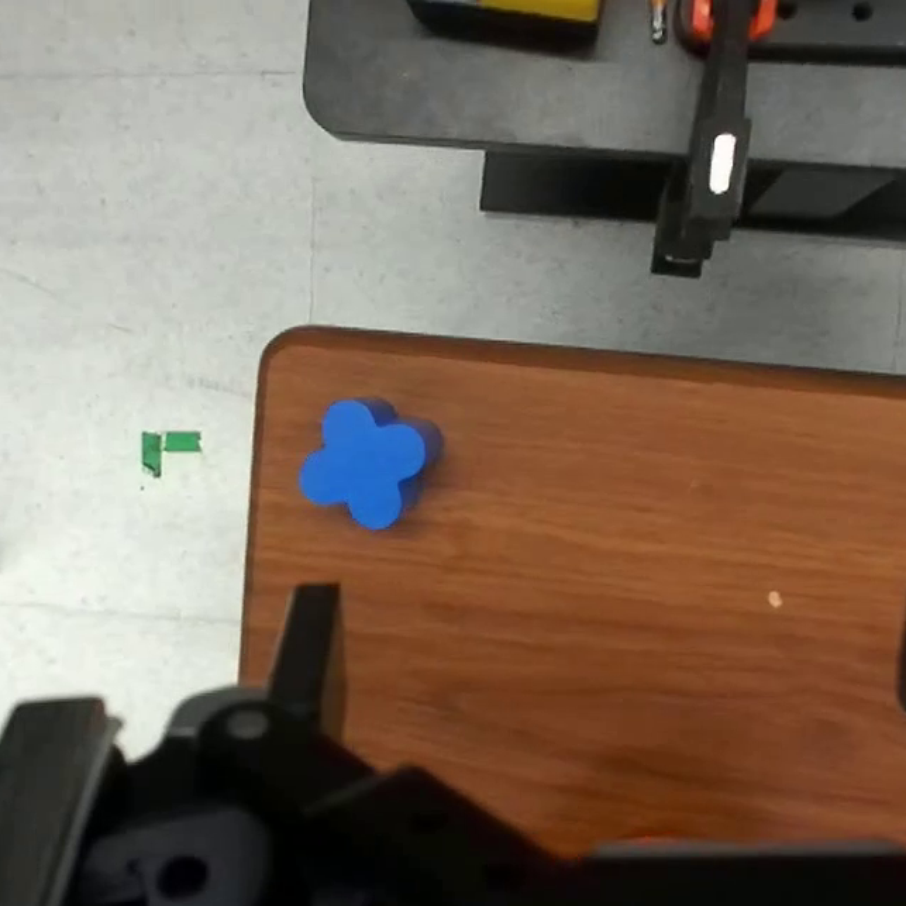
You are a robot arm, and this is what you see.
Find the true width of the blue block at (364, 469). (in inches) 1.4 inches
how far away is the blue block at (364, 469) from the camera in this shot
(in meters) 0.339 meters
